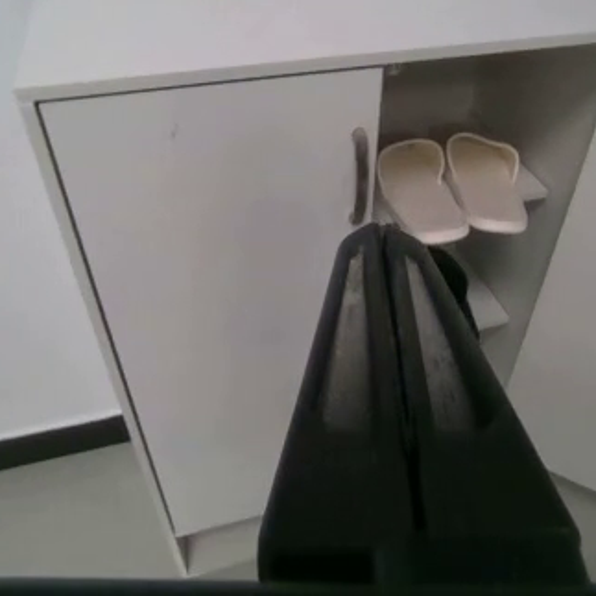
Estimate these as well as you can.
width of the white slippers seen at (464, 185) in scene: 13.4 centimetres
distance from the white slippers seen at (464, 185) to the white cabinet seen at (298, 15): 24.0 centimetres
farthest of the white cabinet seen at (298, 15) and the white slippers seen at (464, 185): The white slippers
